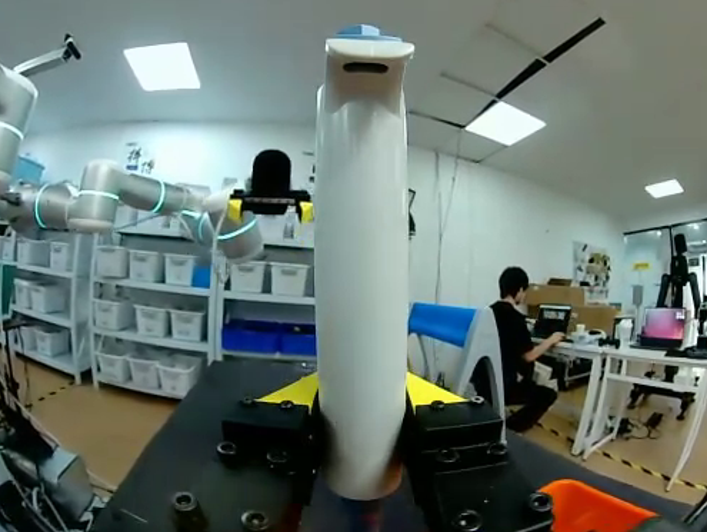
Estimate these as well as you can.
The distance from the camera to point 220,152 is 8.5 feet.
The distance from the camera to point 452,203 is 10.4 feet.
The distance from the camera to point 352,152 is 0.2 feet.
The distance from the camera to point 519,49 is 4.6 feet.
